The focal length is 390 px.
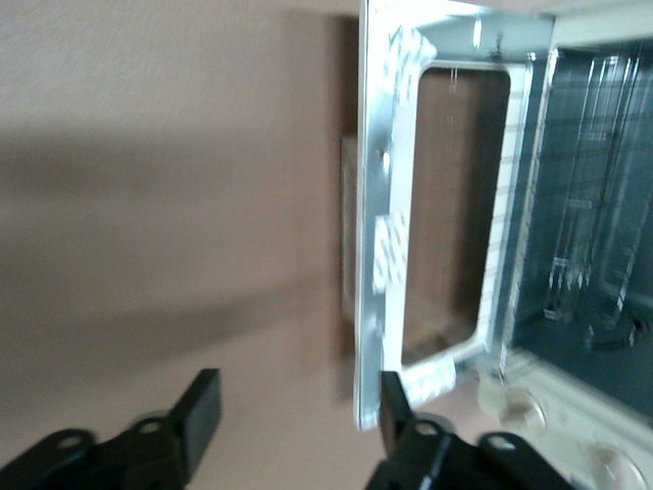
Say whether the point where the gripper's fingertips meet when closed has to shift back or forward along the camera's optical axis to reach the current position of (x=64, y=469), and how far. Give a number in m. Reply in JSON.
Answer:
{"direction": "back", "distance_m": 0.066}

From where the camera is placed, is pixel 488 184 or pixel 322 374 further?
pixel 488 184

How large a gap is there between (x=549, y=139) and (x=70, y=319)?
0.357 meters

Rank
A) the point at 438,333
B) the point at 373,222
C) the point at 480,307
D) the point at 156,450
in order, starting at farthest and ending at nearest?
the point at 438,333 → the point at 480,307 → the point at 373,222 → the point at 156,450

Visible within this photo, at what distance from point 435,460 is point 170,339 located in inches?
7.39

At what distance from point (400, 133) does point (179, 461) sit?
0.203 m

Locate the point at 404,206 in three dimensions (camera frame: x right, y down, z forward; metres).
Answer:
(0.048, -0.025, 0.257)

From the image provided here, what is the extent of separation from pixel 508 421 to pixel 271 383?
0.222 meters

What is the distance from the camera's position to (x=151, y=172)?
203mm

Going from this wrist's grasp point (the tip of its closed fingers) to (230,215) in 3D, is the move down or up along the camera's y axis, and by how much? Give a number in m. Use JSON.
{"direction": "up", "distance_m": 0.071}

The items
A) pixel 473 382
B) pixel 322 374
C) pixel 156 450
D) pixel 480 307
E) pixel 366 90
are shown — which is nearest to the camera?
pixel 156 450

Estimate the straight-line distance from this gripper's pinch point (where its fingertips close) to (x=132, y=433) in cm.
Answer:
6.9

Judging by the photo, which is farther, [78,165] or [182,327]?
[182,327]

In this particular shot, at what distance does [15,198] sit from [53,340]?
7.4 cm

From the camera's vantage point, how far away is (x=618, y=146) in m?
0.384

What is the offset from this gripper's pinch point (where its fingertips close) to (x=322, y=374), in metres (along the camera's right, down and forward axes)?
(0.003, 0.048, 0.155)

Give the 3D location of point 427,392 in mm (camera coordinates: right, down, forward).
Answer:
(79, 121, 322)

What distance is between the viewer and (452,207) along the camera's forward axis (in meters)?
0.341

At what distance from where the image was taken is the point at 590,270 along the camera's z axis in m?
0.436

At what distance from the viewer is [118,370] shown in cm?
22.1

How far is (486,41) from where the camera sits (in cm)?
25.1

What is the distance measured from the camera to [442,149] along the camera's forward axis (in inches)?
12.43

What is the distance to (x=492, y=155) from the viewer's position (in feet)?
1.047

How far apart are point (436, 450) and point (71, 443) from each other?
88 mm

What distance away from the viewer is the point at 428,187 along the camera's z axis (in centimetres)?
31.8

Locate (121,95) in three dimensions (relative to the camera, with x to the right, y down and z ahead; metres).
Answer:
(-0.101, -0.072, 0.187)

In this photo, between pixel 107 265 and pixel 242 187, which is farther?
pixel 242 187
